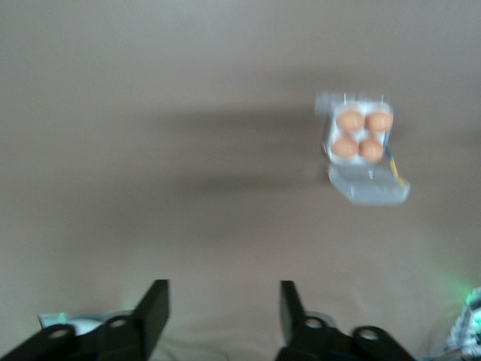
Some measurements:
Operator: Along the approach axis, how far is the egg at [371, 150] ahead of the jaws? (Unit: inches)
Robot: 12.7 inches.
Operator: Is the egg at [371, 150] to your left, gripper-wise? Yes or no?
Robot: No.
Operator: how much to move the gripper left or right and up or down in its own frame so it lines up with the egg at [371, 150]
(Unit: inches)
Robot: 8.7 inches to the right; 3.5 inches up.
